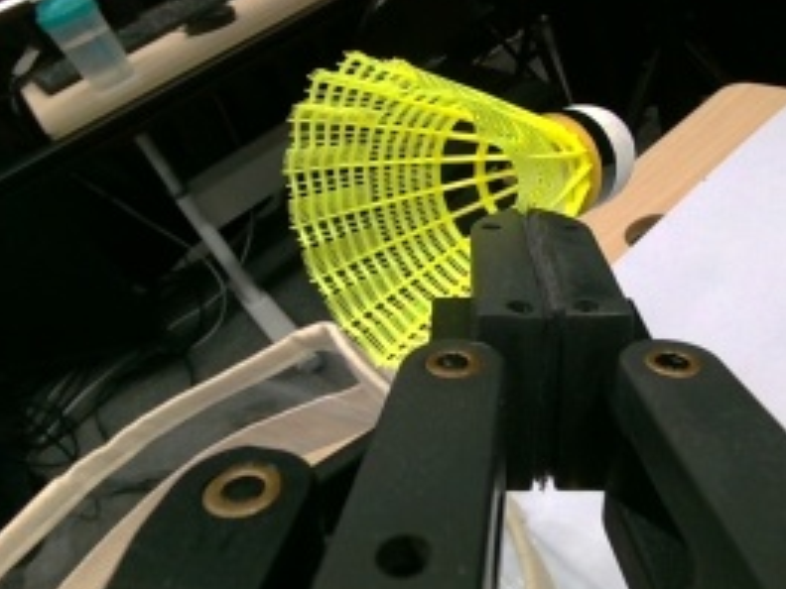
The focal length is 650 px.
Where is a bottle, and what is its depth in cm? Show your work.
Position in the image: (81, 34)
Edge pixels: (62, 56), (104, 22)
Size in the image = √((104 − 62)² + (56 − 22)²) = 54 px
Physical size ≈ 8.9 cm
Distance from the camera = focal length × physical size / size in the image = 650 × 8.9 / 54 = 107.1 cm
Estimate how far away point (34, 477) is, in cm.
151.0
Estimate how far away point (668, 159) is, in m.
0.619
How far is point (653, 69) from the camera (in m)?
1.500
